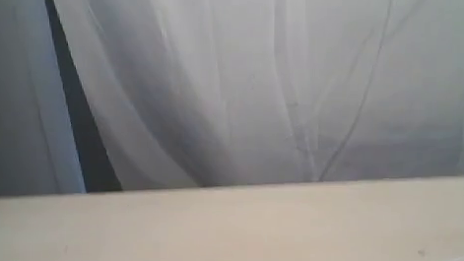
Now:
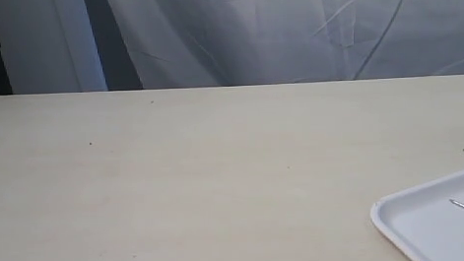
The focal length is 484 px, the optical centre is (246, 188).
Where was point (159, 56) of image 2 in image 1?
[137, 159]
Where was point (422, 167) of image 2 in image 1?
out of view
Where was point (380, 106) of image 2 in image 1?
[342, 210]
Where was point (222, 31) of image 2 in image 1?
[197, 137]
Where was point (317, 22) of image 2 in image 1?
[284, 131]
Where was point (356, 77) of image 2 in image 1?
[321, 179]
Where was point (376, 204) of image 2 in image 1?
out of view
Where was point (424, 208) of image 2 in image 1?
out of view
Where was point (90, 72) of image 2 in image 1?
[70, 172]
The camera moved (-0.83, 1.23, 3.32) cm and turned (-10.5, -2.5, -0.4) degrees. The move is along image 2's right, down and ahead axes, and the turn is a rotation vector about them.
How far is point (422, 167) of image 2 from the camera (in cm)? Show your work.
Same point in image 1: out of view, so can't triangulate
Estimated depth ≈ 46.9 cm
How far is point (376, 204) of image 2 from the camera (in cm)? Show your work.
Same point in image 1: out of view, so can't triangulate
Estimated depth ≈ 40.6 cm
